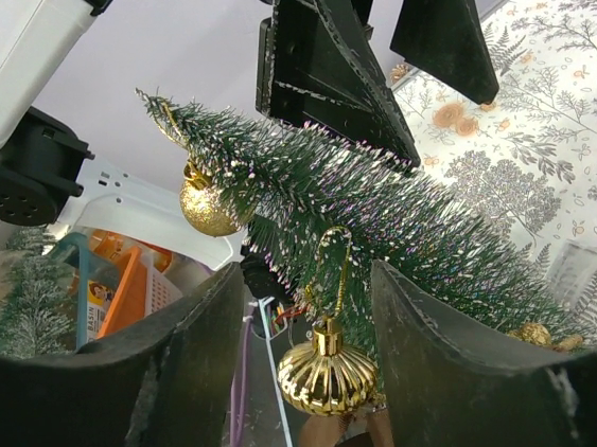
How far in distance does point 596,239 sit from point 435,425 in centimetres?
42.0

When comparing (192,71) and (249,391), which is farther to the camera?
(192,71)

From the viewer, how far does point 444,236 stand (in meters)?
0.166

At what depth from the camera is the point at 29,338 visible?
59.9 cm

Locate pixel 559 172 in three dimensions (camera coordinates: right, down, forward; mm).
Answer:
(290, -57, 449)

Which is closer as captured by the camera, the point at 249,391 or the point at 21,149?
the point at 21,149

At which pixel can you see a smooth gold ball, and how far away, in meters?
(208, 203), 0.192 meters

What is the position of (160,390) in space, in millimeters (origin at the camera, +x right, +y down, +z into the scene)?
(-23, 28, 70)

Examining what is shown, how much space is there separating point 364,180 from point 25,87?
0.892 ft

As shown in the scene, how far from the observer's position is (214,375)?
0.107m

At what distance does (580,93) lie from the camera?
0.474 metres

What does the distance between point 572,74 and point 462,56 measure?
35.6cm

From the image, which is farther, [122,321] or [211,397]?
[122,321]

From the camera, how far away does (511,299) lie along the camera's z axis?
179 millimetres

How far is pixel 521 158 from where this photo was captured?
486 mm

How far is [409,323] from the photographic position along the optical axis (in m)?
0.092

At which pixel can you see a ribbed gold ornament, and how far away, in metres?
(327, 376), 0.156 metres

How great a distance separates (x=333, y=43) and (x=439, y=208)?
84mm

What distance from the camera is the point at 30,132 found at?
0.382 meters
